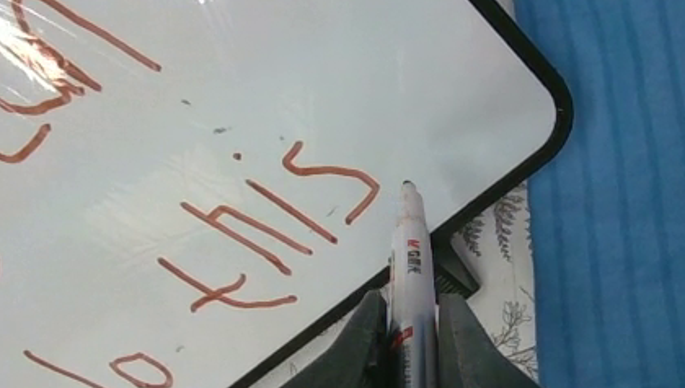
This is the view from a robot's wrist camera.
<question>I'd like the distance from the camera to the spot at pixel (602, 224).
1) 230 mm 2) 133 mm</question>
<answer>1) 230 mm</answer>
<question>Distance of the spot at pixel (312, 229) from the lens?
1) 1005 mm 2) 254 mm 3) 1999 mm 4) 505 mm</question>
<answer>2) 254 mm</answer>
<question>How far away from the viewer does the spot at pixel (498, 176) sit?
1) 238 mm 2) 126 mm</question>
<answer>1) 238 mm</answer>
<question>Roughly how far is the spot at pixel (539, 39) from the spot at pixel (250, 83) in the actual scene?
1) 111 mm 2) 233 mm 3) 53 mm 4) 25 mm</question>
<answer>1) 111 mm</answer>
